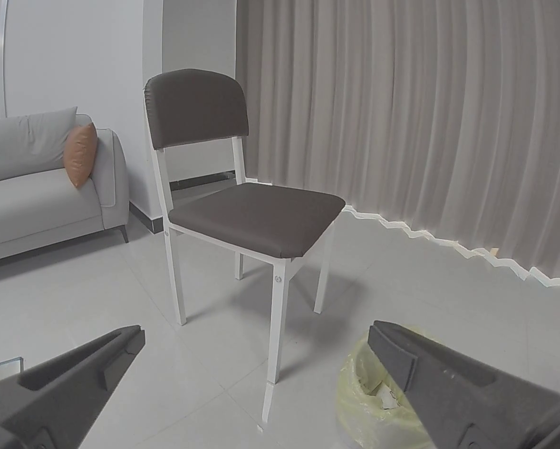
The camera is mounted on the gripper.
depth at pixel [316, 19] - 1.55 m.
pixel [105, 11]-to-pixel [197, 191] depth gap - 1.18 m.
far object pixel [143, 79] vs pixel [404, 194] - Pixel [404, 194].
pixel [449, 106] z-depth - 1.25 m.
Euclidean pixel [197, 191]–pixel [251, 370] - 1.81 m.
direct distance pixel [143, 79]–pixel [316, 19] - 1.41 m.
